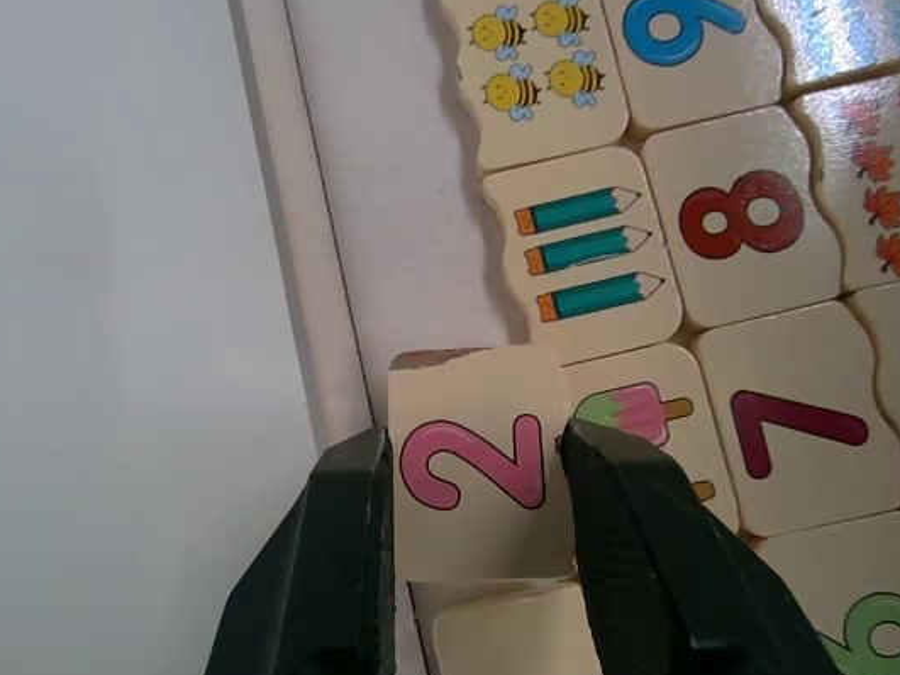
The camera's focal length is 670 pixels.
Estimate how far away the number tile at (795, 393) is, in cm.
11.4
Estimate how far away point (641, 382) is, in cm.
11.5
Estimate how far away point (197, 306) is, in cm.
12.8
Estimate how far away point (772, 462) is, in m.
0.11
